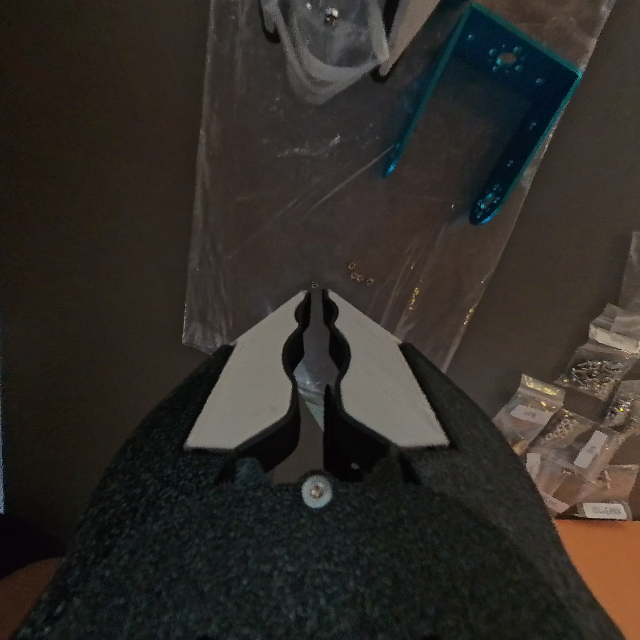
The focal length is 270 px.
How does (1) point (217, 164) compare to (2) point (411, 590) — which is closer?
(2) point (411, 590)

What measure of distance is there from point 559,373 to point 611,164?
125 millimetres

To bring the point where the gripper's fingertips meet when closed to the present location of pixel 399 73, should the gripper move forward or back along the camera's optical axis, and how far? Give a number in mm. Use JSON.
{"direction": "back", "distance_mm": 23}

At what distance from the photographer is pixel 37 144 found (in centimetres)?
13.8

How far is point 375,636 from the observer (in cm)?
3.6

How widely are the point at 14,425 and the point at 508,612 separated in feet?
0.962

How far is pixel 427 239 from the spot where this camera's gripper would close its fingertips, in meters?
0.070

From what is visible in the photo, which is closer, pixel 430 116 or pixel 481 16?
pixel 481 16

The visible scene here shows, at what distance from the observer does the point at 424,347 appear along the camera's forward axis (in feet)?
0.576

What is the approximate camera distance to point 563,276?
0.161m

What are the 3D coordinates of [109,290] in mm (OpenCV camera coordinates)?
(-127, -18, 162)

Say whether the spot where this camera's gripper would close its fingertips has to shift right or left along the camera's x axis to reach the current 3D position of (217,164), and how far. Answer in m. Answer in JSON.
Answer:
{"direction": "left", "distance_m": 0.053}

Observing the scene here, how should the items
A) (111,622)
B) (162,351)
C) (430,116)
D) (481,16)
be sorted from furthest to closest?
(162,351)
(430,116)
(481,16)
(111,622)

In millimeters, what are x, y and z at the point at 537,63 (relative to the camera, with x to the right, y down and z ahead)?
(92, -108, 114)

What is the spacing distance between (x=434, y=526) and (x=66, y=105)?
221 mm

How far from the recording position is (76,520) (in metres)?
0.223

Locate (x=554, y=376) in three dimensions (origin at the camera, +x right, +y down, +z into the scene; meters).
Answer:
(0.160, 0.039, 0.183)

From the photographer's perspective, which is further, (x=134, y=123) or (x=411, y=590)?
(x=134, y=123)

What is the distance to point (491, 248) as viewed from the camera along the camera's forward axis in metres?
0.156

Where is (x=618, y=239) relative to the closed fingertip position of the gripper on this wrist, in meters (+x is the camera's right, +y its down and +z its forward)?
(0.172, -0.031, 0.002)

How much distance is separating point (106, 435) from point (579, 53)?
0.356 meters

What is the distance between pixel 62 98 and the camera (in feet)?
0.432

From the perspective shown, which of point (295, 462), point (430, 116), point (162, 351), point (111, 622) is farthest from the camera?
point (295, 462)

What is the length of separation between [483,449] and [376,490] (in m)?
0.030

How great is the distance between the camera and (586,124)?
13.6cm

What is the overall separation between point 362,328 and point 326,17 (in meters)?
0.097

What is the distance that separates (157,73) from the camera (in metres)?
0.129
